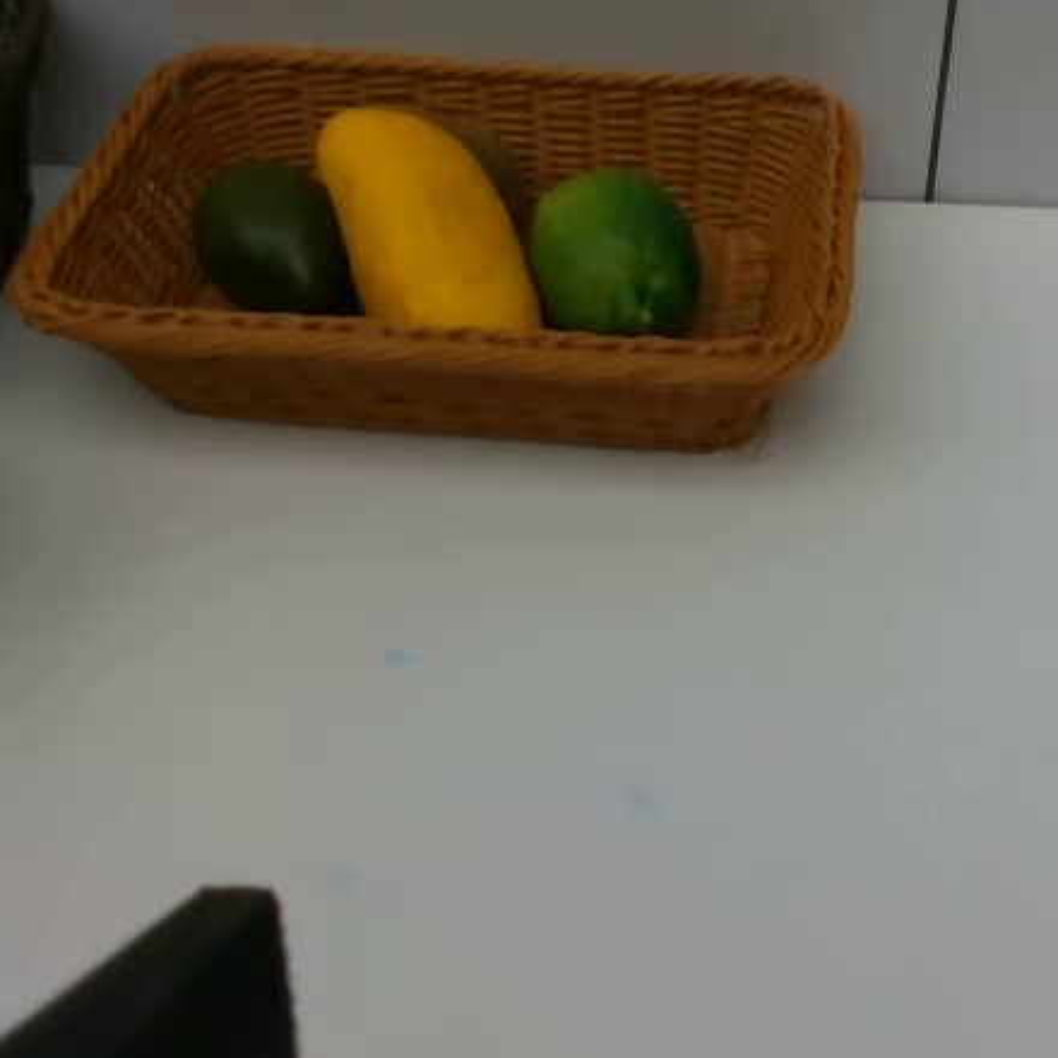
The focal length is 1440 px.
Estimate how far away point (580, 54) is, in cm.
61.9
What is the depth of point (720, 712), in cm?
45.9
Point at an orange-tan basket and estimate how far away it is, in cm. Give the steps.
Position in the image: (465, 393)
Endpoints: (41, 220), (854, 273)
Apparent size = sqrt((854 - 41)^2 + (273 - 220)^2) = 815 px
True size: about 28.5 cm
Depth = focal length * true size / apparent size = 1440 * 28.5 / 815 = 50.4 cm
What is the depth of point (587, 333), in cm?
53.2
